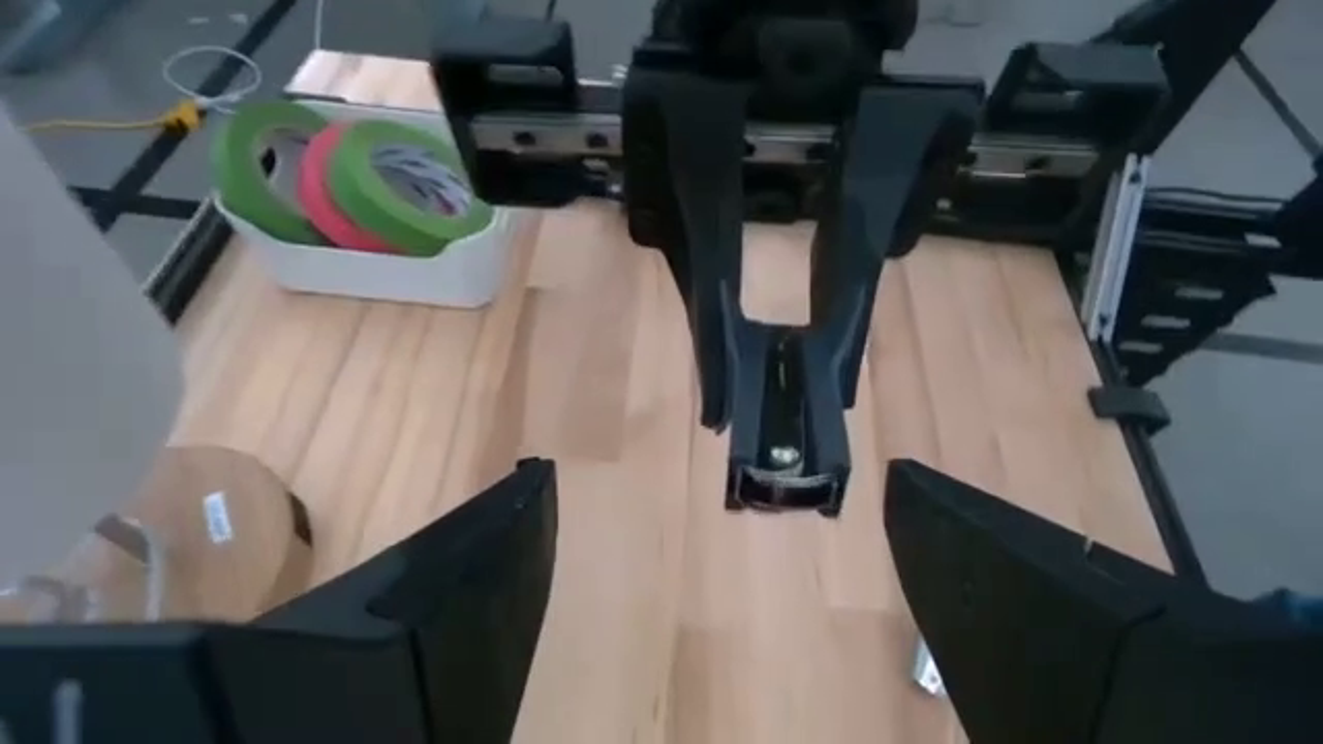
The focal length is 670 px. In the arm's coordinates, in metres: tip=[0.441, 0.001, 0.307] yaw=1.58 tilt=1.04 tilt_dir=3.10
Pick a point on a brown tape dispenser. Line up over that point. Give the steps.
Brown tape dispenser: at (207, 515)
Going straight down, the gripper lands at: (722, 516)
Error right in the picture ≈ -0.255 m
Error up in the picture ≈ 0.126 m
Picture right, in the arm's axes = (cos(yaw), sin(yaw)) = (cos(1.58), sin(1.58)) = (-0.009, 1.000)
Picture up, in the arm's axes = (-sin(yaw), cos(yaw)) = (-1.000, -0.009)
Move = error right · picture right + error up · picture up = -0.255 · (-0.009, 1.000) + 0.126 · (-1.000, -0.009) = (-0.124, -0.256) m
Goal = tip + move = (0.441, 0.001) + (-0.124, -0.256) = (0.317, -0.255) m
Distance to move = √((-0.124)² + (-0.256)²) = 0.284 m
Lined up to begin with (within 0.02 m)? 0.284 ≥ 0.02, so no
